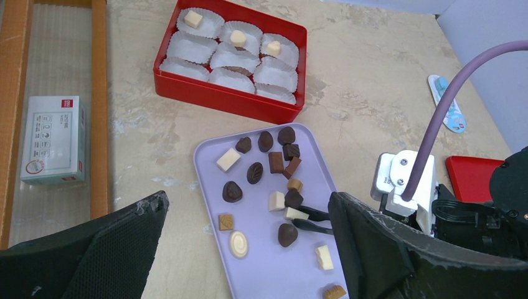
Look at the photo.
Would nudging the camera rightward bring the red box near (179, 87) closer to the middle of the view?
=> No.
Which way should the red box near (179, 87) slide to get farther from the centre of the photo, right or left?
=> Left.
